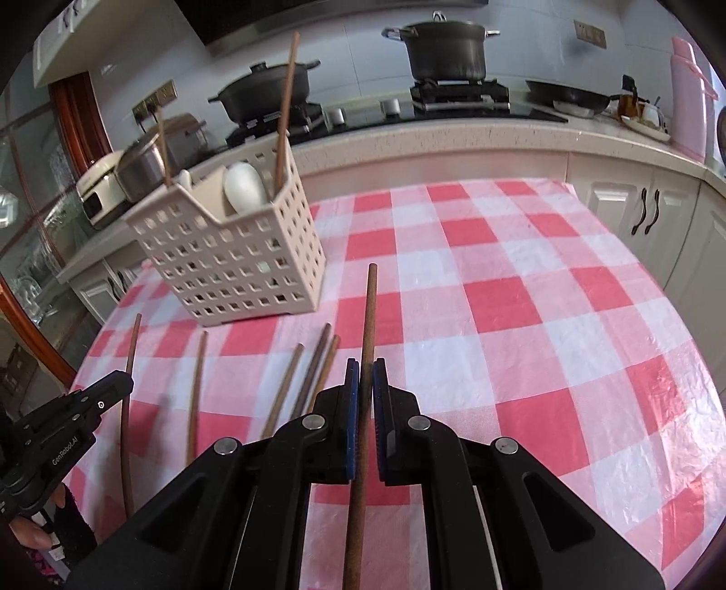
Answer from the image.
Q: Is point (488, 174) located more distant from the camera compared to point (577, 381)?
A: Yes
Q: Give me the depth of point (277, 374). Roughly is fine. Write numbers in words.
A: Twenty-one centimetres
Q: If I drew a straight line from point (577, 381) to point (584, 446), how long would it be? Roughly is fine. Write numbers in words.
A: Five centimetres
